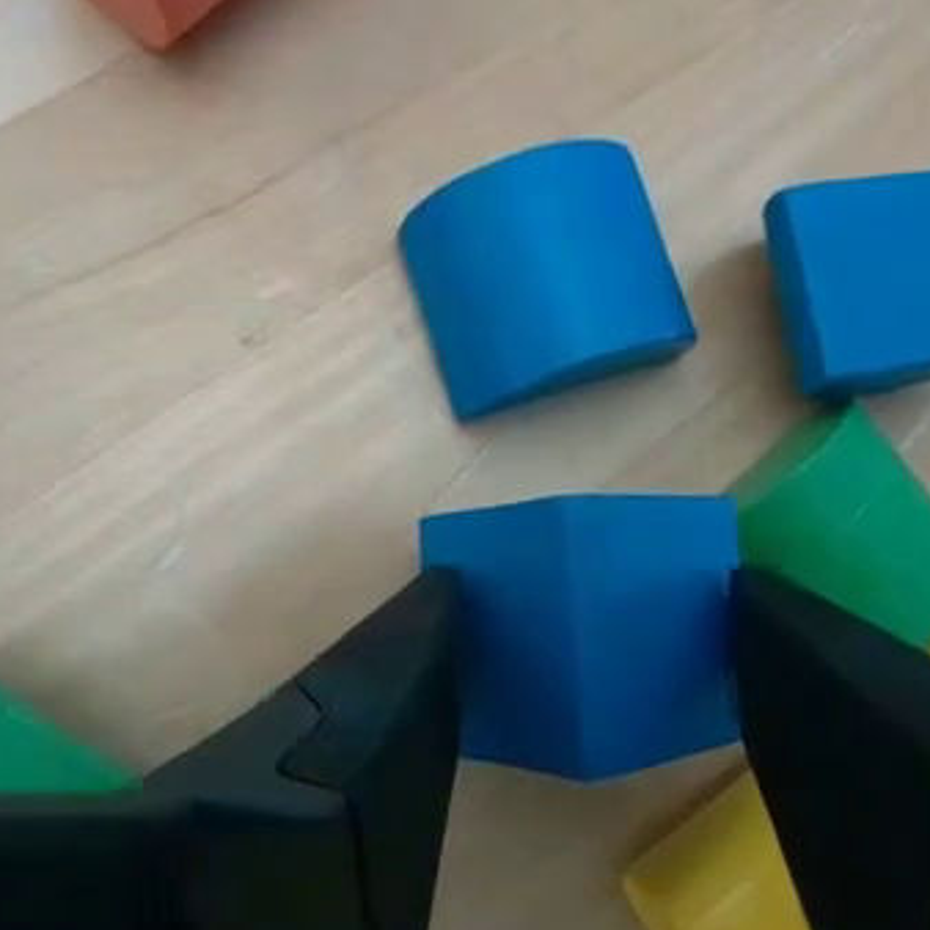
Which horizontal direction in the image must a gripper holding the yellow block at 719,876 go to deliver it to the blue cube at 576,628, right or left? left
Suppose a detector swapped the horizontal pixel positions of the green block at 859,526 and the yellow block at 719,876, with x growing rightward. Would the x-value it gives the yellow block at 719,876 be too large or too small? too large
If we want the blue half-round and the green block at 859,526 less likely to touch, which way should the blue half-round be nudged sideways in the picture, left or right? left
